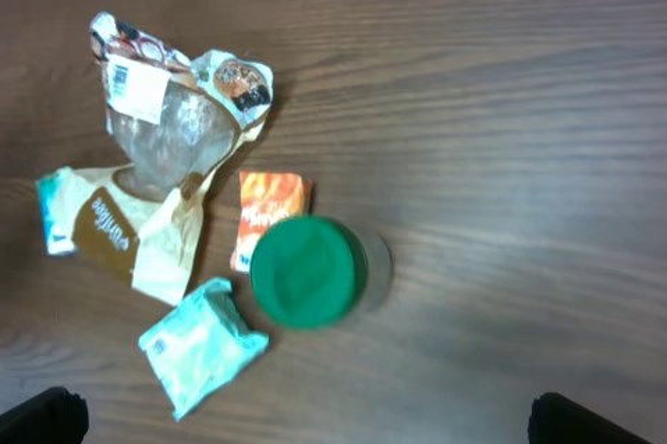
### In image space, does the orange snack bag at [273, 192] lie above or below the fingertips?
Above.

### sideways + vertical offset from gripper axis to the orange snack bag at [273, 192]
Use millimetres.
left 31, down 28

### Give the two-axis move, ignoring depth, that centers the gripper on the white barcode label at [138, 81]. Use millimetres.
left 133, up 46

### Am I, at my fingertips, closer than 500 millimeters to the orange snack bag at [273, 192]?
Yep.

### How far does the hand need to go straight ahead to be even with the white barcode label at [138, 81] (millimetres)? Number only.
283

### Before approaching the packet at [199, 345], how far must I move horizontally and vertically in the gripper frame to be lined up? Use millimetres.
left 93, down 149

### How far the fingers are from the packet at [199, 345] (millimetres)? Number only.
283

